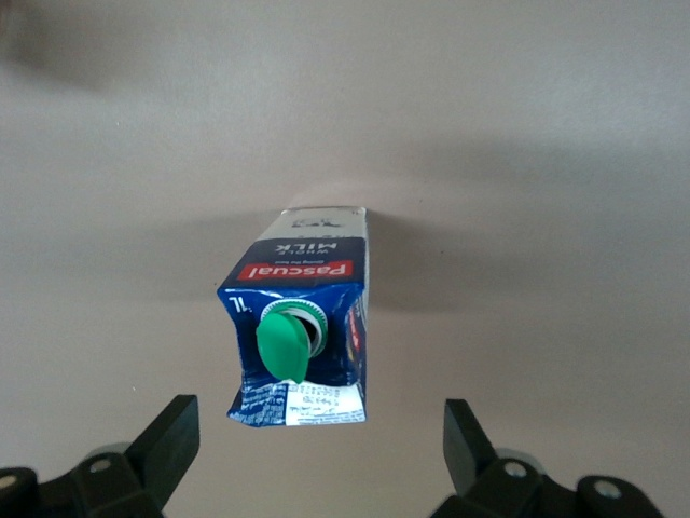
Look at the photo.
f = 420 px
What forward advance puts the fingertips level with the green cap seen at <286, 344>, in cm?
1.6 cm
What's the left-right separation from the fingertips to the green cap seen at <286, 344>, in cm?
Left 1.6 cm
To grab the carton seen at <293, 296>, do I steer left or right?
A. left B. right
A
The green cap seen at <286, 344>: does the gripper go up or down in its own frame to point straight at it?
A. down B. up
B
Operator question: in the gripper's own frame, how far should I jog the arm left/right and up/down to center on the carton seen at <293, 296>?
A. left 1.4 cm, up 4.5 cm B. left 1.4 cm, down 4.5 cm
A
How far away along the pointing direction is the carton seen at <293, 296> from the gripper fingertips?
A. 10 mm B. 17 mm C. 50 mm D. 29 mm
D
